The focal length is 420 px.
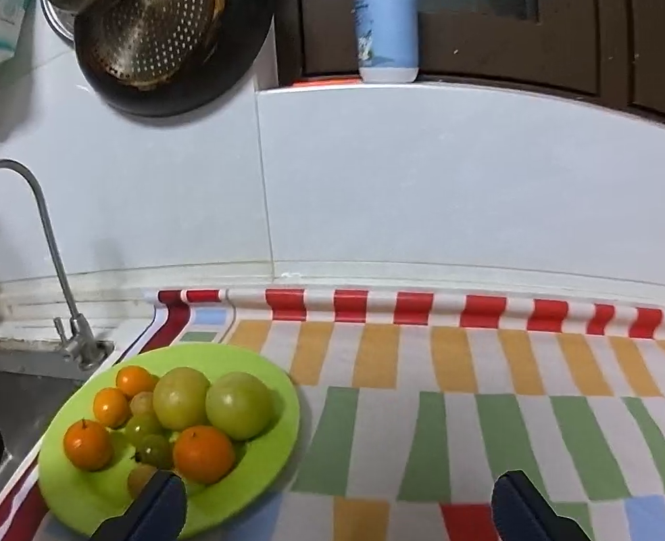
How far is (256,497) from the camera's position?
222mm

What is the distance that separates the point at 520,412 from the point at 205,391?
25.0 cm

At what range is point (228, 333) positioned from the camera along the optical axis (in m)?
0.442

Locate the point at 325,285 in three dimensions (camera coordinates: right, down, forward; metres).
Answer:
(-0.007, 0.016, 0.443)

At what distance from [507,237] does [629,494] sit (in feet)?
0.900

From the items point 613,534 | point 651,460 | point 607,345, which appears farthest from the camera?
point 607,345

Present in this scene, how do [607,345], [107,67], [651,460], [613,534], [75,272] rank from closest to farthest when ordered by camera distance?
[613,534]
[651,460]
[107,67]
[607,345]
[75,272]

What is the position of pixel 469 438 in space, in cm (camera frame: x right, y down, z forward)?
(10.3, 12.2, 28.0)

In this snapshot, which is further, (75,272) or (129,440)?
(75,272)

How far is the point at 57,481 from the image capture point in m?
0.228

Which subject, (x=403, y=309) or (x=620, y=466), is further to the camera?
(x=403, y=309)

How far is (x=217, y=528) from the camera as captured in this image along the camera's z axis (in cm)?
21.6

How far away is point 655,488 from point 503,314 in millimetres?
239

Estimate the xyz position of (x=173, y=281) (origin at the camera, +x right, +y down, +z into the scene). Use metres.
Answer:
(-0.192, 0.008, 0.480)

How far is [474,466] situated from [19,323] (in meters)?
0.657

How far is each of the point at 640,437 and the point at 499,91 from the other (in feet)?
1.103

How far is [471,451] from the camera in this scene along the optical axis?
268 mm

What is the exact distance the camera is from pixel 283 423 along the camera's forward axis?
0.283 meters

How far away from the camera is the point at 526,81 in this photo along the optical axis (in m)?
0.400

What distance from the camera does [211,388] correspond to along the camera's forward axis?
0.280 metres

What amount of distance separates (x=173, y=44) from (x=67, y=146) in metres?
0.209

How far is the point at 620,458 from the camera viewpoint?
0.784ft

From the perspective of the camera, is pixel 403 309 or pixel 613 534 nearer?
pixel 613 534
